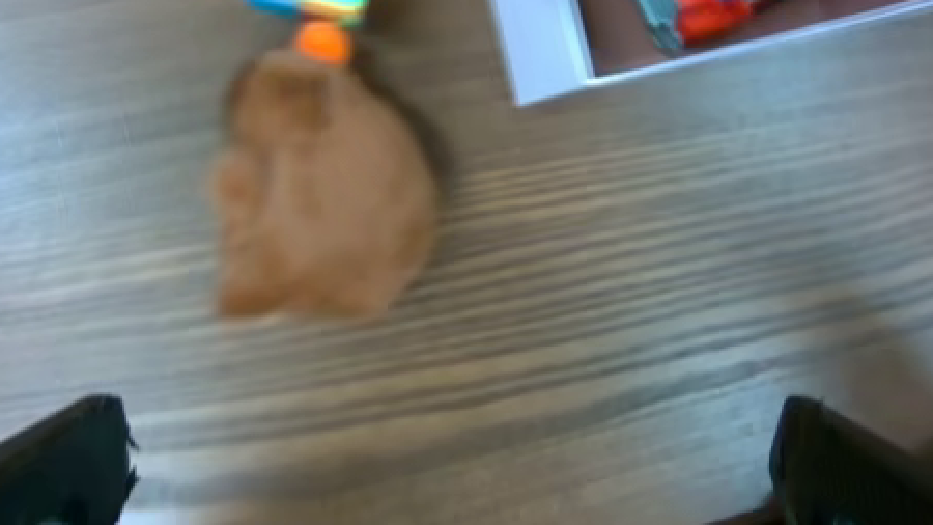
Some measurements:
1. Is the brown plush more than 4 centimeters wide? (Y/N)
Y
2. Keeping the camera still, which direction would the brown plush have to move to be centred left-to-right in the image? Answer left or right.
right
